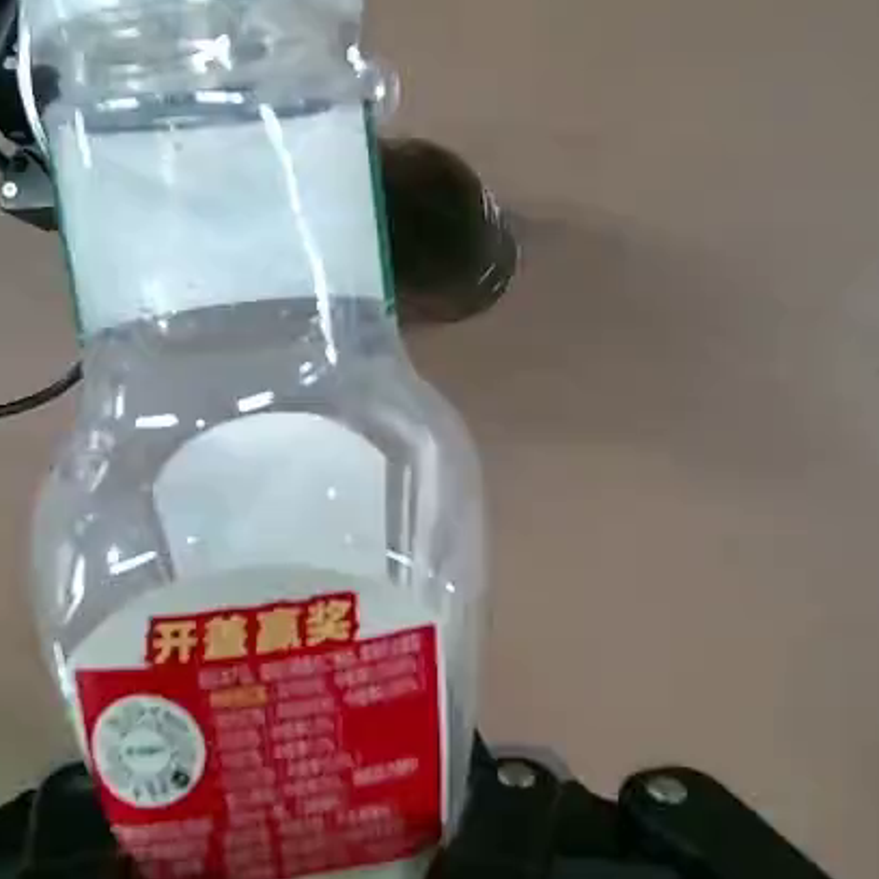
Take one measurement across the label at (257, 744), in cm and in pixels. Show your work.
Physical size ≈ 3.8 cm
Edge pixels: (92, 768), (438, 719)
Size in the image = √((438 - 92)² + (768 - 719)²) = 349 px
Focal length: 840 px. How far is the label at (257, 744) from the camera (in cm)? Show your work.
Distance from the camera = focal length × physical size / size in the image = 840 × 3.8 / 349 = 9.1 cm
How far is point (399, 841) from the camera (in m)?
0.095
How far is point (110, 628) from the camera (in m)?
0.088
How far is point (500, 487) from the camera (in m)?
0.573
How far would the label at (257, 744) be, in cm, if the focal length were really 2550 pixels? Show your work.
Distance from the camera = focal length × physical size / size in the image = 2550 × 3.8 / 349 = 27.8 cm
